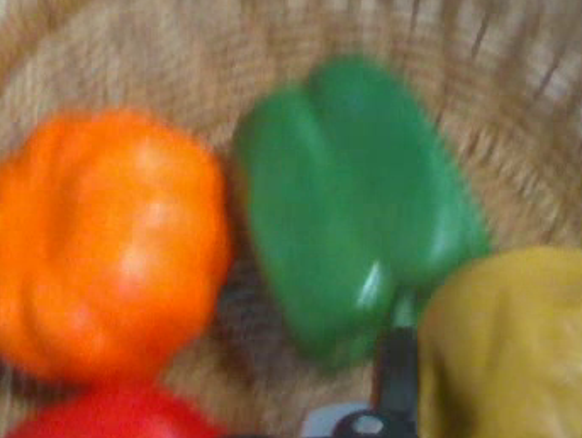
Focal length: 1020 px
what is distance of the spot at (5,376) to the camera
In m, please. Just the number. 0.318
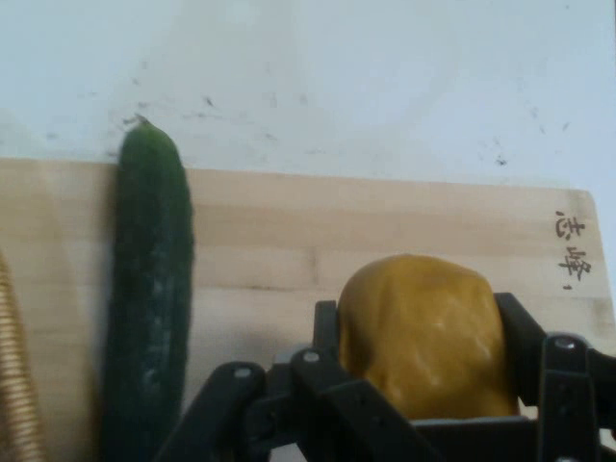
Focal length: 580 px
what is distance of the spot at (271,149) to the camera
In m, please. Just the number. 0.346
